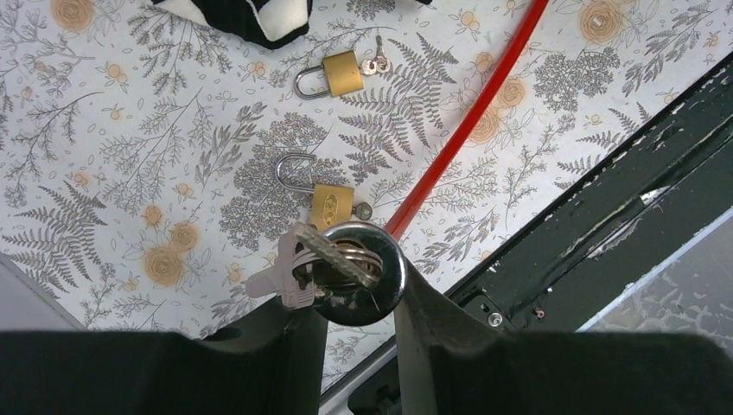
grip width for the brass padlock located at (340, 65): 0.032m
the brass padlock located at (340, 65) longest visible dimension: 0.066m
d(the black-and-white striped cloth located at (268, 22), the brass padlock located at (340, 65)): 0.072m
